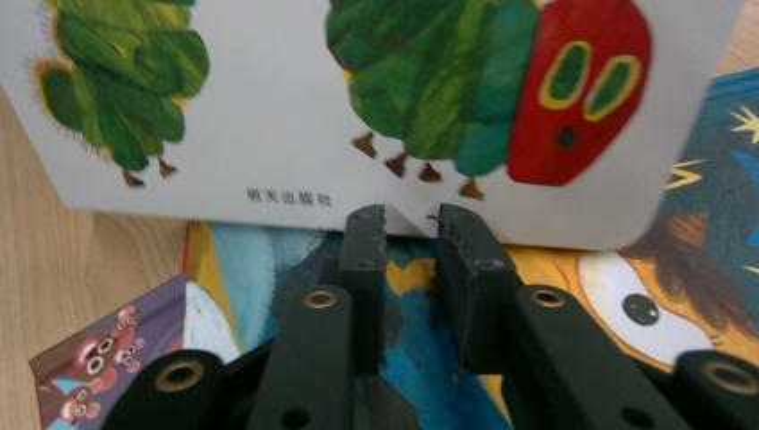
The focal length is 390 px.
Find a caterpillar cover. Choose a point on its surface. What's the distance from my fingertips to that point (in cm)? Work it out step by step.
Where the fingertips would meet: pixel (409, 237), depth ≈ 11.2 cm
Caterpillar cover: pixel (269, 115), depth ≈ 10.2 cm
Forward = object depth - fingertip depth = 10.2 - 11.2 = -1.0 cm
Right of the fingertips ≈ -3.7 cm
Down from the fingertips ≈ -3.2 cm
Straight-line distance = sqrt(forward^2 + right^2 + down^2) = sqrt((-1.0)^2 + (-3.7)^2 + (-3.2)^2) = 5.0 cm
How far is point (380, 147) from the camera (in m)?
0.090
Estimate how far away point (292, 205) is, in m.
0.114
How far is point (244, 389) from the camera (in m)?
0.062
